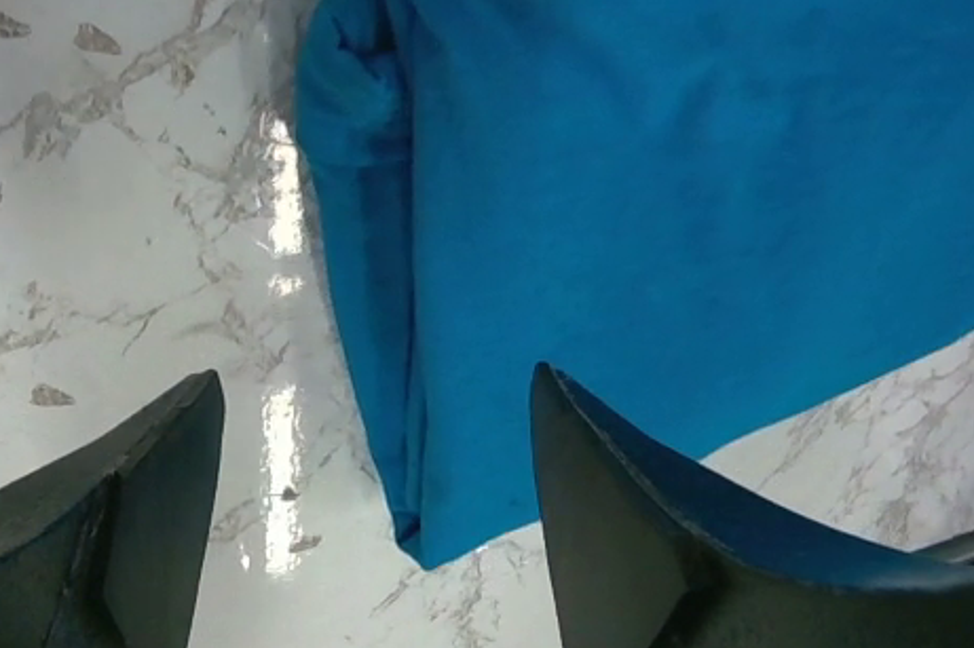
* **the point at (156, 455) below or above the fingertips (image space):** below
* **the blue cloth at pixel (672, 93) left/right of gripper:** right
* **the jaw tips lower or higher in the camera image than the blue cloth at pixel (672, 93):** lower
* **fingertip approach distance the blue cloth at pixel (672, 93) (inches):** 3.1
